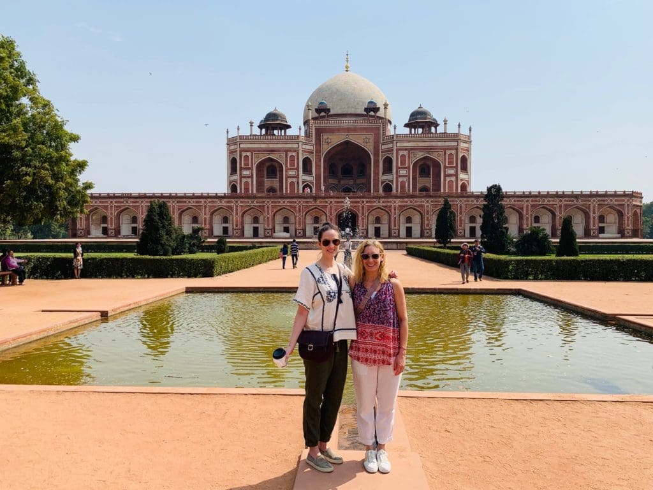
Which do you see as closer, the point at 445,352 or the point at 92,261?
the point at 445,352

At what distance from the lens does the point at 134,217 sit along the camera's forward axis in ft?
127

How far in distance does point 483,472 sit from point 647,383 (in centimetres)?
270

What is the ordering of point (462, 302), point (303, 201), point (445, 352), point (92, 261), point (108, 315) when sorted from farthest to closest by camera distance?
point (303, 201) > point (92, 261) > point (462, 302) > point (108, 315) > point (445, 352)

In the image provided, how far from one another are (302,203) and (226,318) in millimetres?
30644

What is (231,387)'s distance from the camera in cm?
429

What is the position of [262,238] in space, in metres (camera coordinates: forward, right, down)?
(37.69, -4.68, -0.49)

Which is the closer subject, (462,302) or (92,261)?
(462,302)

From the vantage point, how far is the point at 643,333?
639cm

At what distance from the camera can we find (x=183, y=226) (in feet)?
127

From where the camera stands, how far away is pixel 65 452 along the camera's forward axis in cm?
298

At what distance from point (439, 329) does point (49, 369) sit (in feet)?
14.6

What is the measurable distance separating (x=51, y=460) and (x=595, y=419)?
3.39 metres

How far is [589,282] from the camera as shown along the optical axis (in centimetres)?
1215

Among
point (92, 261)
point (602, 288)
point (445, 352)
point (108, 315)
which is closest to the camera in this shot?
point (445, 352)

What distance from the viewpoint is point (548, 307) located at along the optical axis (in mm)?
8477

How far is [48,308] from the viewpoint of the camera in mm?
7688

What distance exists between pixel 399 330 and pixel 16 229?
58.5 m

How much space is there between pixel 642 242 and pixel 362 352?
3108cm

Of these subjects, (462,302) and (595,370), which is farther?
(462,302)

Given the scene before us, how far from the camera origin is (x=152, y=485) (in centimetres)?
258

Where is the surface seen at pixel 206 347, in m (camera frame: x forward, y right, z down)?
(5.76, -1.34, 1.14)

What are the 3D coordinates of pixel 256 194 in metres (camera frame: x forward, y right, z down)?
(37.94, -5.13, -3.68)
